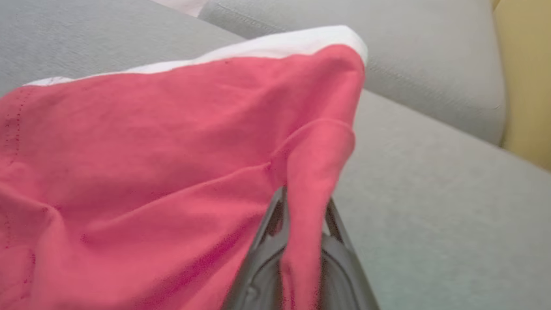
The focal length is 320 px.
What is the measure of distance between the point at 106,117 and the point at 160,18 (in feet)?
0.925

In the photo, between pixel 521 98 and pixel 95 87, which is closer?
pixel 95 87

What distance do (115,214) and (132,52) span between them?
21.7 centimetres

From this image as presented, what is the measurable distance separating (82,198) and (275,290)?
87 millimetres

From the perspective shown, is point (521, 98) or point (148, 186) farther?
point (521, 98)

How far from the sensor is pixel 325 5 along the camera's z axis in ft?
1.860

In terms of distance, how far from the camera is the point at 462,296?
157 mm

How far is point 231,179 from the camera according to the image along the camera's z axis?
0.106m

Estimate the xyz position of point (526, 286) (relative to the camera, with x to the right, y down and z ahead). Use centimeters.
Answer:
(14.3, 7.5, 16.8)

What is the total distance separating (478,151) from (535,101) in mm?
283

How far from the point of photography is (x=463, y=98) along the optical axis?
0.465 metres

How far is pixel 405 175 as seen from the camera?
22.4 cm

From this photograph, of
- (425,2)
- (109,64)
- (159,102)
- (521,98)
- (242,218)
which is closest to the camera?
(242,218)

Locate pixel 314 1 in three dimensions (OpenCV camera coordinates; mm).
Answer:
(69, -269, 574)

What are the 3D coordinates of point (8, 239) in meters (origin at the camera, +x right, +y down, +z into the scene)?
(-0.095, 0.030, 0.117)

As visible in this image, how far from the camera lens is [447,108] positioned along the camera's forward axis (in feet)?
1.521

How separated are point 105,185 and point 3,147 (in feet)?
0.178

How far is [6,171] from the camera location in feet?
0.419

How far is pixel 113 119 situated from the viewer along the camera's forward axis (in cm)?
13.1

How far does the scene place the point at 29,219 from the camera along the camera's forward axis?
0.117 m

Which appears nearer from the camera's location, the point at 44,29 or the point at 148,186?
the point at 148,186

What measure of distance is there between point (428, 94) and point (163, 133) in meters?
0.447

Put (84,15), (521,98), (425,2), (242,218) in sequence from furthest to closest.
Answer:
(425,2) > (521,98) > (84,15) > (242,218)
